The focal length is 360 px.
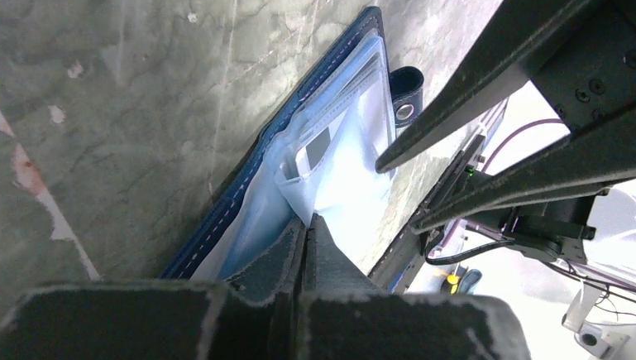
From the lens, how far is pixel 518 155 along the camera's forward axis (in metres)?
0.648

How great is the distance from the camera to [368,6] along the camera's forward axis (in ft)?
0.478

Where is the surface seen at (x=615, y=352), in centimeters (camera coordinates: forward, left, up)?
(67.9, -58.1, -33.7)

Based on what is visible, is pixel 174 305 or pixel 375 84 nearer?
pixel 174 305

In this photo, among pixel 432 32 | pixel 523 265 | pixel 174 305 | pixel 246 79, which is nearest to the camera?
pixel 174 305

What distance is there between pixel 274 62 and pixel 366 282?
72mm

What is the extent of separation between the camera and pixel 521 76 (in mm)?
124

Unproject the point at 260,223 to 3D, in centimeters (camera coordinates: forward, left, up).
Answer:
(12.4, 2.0, -1.5)

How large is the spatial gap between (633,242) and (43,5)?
0.418 metres

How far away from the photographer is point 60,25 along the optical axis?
6.4cm

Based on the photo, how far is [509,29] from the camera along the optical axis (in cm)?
10.4

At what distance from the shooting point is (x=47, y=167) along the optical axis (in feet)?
0.230

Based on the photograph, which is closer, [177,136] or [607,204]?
[177,136]

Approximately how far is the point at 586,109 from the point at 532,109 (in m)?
0.555

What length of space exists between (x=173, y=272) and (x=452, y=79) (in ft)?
0.348

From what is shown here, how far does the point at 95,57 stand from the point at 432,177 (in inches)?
12.66

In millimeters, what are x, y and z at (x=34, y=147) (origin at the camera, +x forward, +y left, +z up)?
(67, 53, 6)

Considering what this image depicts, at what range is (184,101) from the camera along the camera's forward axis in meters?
0.090

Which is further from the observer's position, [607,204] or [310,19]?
[607,204]

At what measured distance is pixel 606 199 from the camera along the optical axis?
33.3cm

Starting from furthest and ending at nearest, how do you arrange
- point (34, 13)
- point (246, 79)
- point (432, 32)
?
point (432, 32) → point (246, 79) → point (34, 13)

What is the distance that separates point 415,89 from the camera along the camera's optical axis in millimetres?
176

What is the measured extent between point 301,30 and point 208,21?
0.124 ft
